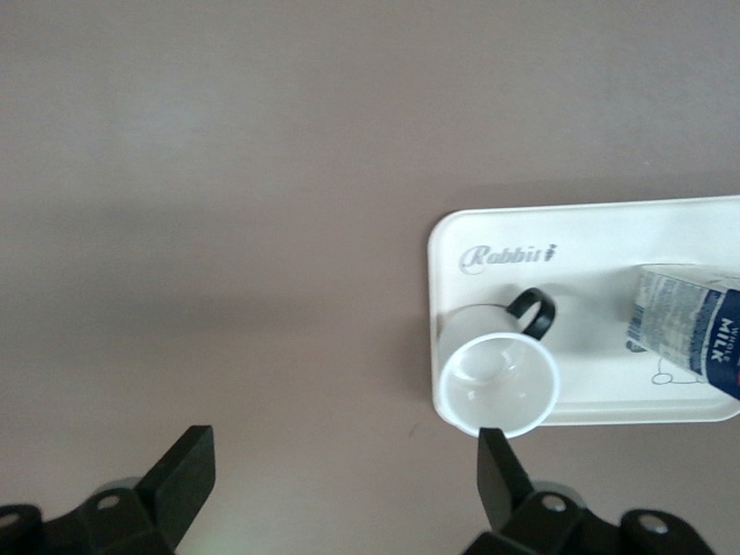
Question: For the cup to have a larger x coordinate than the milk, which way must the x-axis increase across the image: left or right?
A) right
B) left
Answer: B) left

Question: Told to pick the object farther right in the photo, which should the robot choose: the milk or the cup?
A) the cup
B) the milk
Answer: B) the milk

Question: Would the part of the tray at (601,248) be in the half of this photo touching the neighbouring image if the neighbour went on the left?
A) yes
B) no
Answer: B) no

